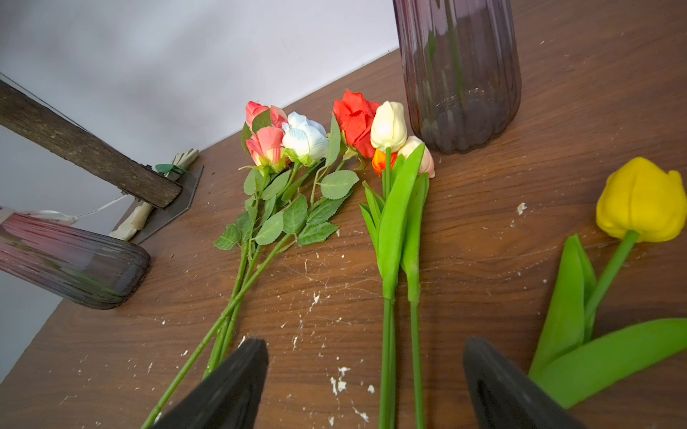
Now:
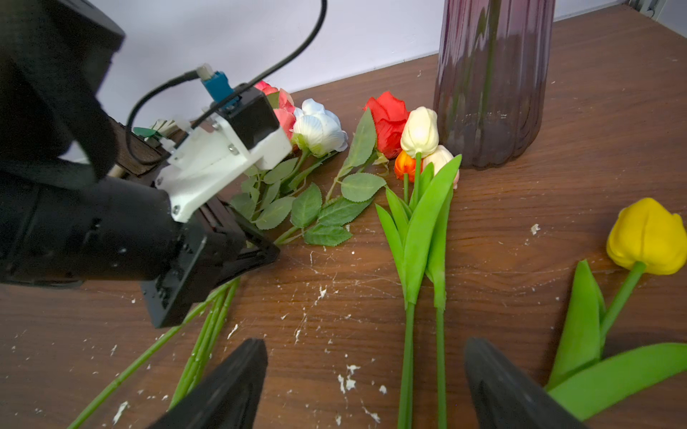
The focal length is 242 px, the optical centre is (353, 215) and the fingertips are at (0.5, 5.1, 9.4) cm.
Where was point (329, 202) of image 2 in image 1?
[314, 205]
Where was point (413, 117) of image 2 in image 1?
[378, 112]
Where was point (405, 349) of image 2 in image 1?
[384, 345]
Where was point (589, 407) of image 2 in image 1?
[573, 395]
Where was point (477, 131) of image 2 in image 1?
[448, 114]
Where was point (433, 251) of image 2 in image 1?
[407, 244]
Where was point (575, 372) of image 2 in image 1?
[555, 358]
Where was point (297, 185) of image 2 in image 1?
[291, 197]
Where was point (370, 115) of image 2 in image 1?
[334, 117]
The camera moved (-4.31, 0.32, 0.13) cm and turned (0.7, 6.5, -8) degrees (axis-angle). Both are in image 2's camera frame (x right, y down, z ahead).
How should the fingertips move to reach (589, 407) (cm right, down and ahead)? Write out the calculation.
In image 1: (573, 395)
Lens distortion: small
Without the rotation = (573, 395) rotated by (-0.7, -6.5, 8) degrees = (505, 409)
Disparity in x = 505 − 589 = -84 px
Pixels from centre = 505 − 353 = 152 px
Depth = (focal length × move right − pixels from centre × move ahead) ÷ disparity = (242 × (-4.31) − 152 × 0.13) ÷ (-84) = (-1043.02 − 19.76) ÷ (-84) = -1062.78 ÷ (-84) = 12.7 cm
Right of the camera ≈ 12.5 cm
Down from the camera ≈ 9.5 cm
Offset = (right, down, depth) − fingertips = (12.5, 9.5, 12.7) − (0.5, 5.1, 9.4) = (12.0, 4.4, 3.3) cm
Between the fingers? no
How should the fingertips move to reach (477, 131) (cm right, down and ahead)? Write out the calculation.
In image 1: (448, 114)
Lens distortion: small
Without the rotation = (448, 114) rotated by (-0.7, -6.5, 8) degrees = (429, 133)
Disparity in x = 429 − 477 = -48 px
Pixels from centre = 429 − 353 = 76 px
Depth = (focal length × move right − pixels from centre × move ahead) ÷ disparity = (242 × (-4.31) − 76 × 0.13) ÷ (-48) = (-1043.02 − 9.88) ÷ (-48) = -1052.9 ÷ (-48) = 21.9 cm
Right of the camera ≈ 11.2 cm
Down from the camera ≈ -7.2 cm
Offset = (right, down, depth) − fingertips = (11.2, -7.2, 21.9) − (0.5, 5.1, 9.4) = (10.7, -12.3, 12.5) cm
Between the fingers? no
